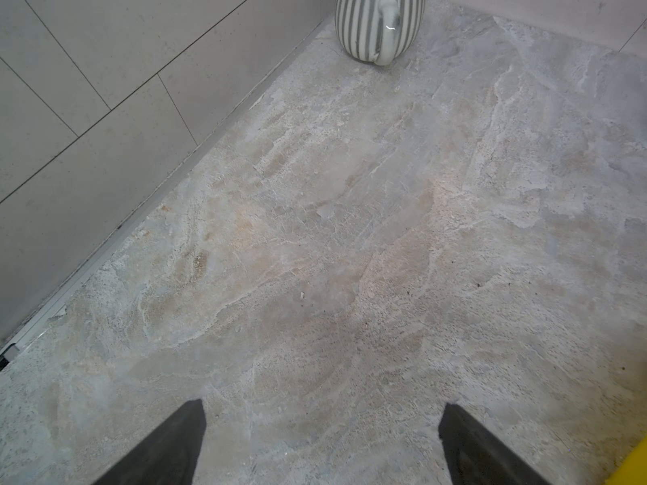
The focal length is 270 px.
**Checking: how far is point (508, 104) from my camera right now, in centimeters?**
29.6

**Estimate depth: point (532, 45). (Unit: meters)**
0.334

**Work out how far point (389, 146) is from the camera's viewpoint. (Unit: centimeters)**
27.9

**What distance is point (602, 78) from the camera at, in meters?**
0.306

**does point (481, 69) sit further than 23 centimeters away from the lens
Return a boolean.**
true

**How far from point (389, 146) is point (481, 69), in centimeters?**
16.1

